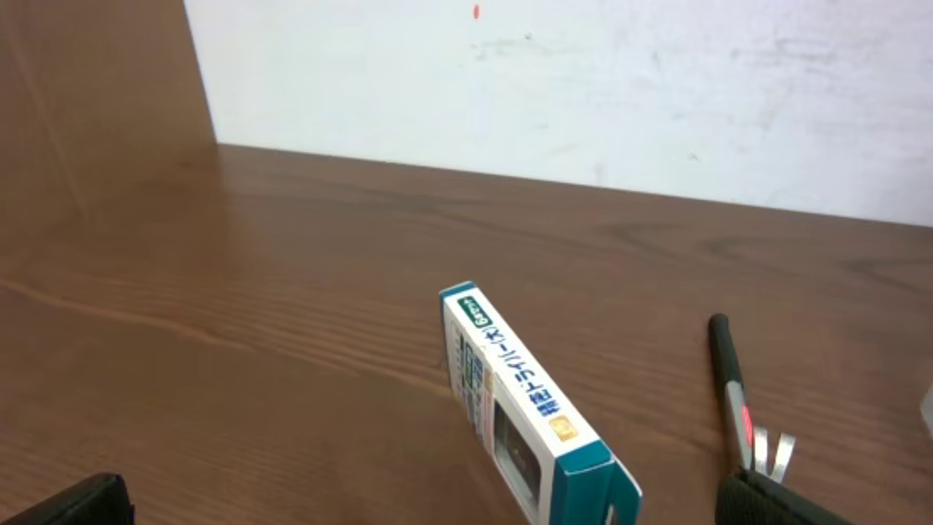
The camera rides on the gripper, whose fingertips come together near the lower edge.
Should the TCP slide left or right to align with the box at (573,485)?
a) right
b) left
a)
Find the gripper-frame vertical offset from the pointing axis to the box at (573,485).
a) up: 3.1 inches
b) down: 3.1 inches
b)
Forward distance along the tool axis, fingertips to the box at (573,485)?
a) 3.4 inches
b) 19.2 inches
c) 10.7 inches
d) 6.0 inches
a)
